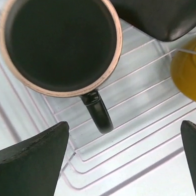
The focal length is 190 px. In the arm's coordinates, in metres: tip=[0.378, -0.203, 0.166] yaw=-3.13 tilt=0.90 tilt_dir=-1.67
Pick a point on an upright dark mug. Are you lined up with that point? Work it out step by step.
Upright dark mug: at (60, 36)
Spot straight below the gripper: (112, 114)
Offset right in the image: about -0.053 m
Offset up in the image: about 0.077 m
Image right, in the arm's axes = (cos(yaw), sin(yaw)) = (cos(-3.13), sin(-3.13)) = (-1.000, -0.012)
Image up, in the arm's axes = (-sin(yaw), cos(yaw)) = (0.012, -1.000)
Move = offset right * image right + offset up * image up = -0.053 * (-1.000, -0.012) + 0.077 * (0.012, -1.000) = (0.054, -0.076) m
Target = tip + move = (0.378, -0.203) + (0.054, -0.076) = (0.432, -0.279) m
Length of the move = sqrt(0.054^2 + (-0.076)^2) = 0.093 m
Lined up (within 0.02 m)? 0.093 >= 0.02, so no
